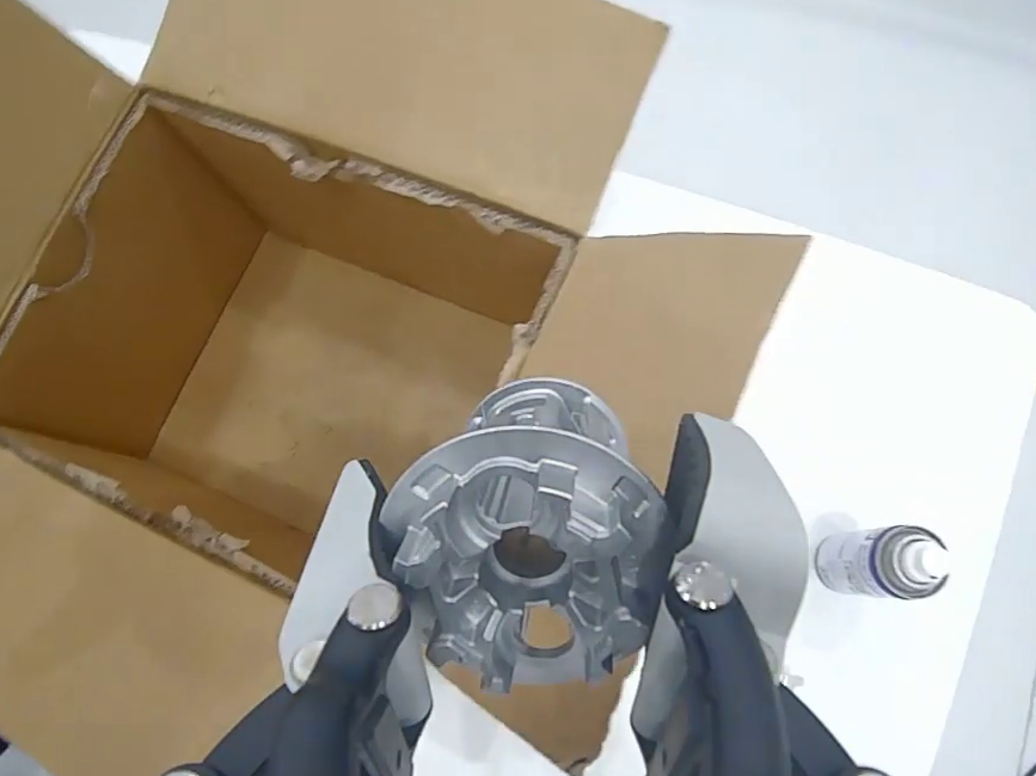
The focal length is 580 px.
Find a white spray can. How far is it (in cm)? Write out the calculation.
Position in the image: (876, 561)
Opposite edges: (881, 528), (881, 597)
Span in the image = 597 - 528 = 69 px
Physical span ≈ 4.2 cm
Distance = focal length × physical span / span in the image = 580 × 4.2 / 69 = 35.3 cm
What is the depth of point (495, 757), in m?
0.41
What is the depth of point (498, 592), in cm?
11.1
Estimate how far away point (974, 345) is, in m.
0.45
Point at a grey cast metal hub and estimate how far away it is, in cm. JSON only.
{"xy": [521, 552], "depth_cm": 11.3}
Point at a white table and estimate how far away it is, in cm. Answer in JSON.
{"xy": [955, 380], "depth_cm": 44.1}
